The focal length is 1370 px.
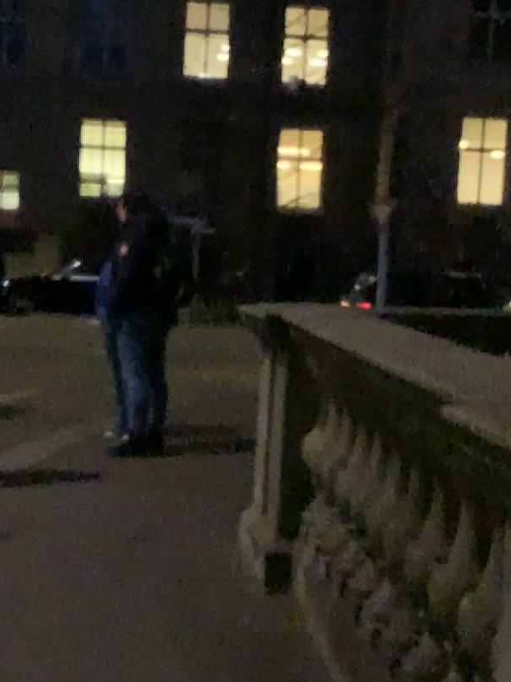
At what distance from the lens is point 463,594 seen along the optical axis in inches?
123

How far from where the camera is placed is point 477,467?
2.50m

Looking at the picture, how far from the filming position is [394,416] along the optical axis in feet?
12.0

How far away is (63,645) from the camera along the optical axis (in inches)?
171

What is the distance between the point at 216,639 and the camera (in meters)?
4.50
